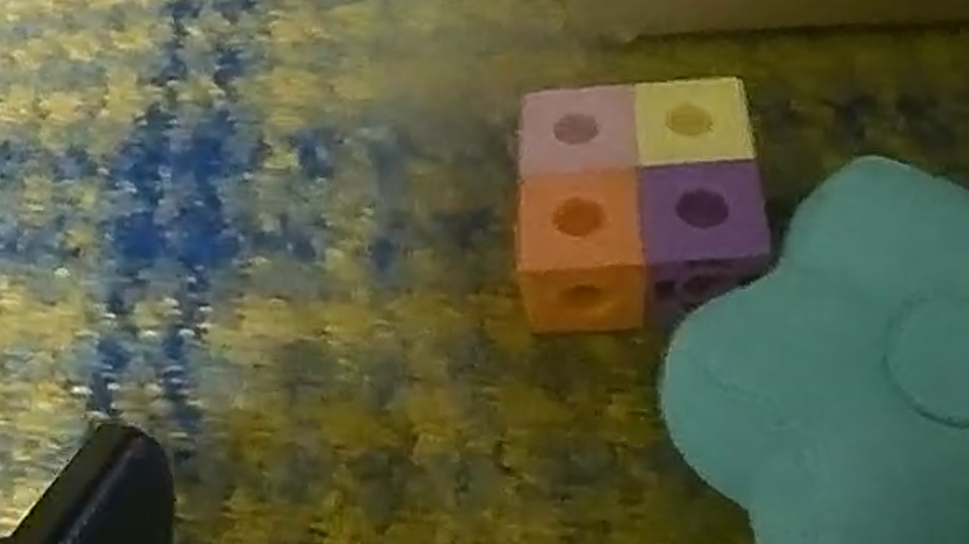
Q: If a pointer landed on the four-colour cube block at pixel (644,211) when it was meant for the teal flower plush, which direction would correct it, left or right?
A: right
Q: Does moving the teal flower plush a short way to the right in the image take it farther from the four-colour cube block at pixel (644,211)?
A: yes
